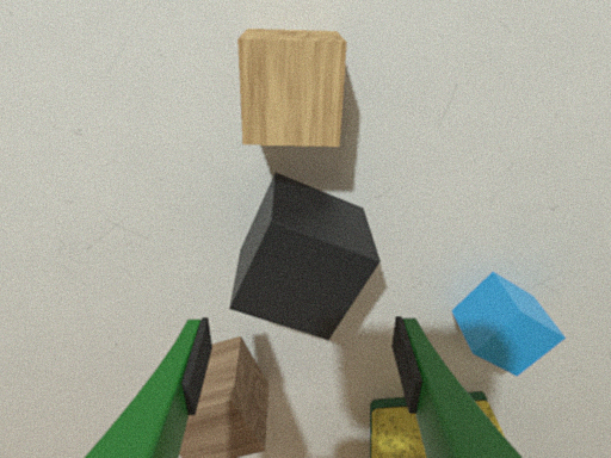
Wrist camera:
Q: Give me the range from the camera to the point at (289, 276). Use inches.
A: 6.1
Q: From the viewpoint of this shot, is the cube @ (291, 86) under 8 in away? Yes or no?
A: Yes
Q: Where along the depth axis is the point at (610, 233), counting from the camera (inches)?
A: 7.9
Q: What is the range offset of the point at (223, 342) behind the block @ (303, 259) (inches)?
A: 2.9
Q: Order the point at (321, 109) and the point at (196, 104) by distance to the camera: which is closest?
A: point at (321, 109)
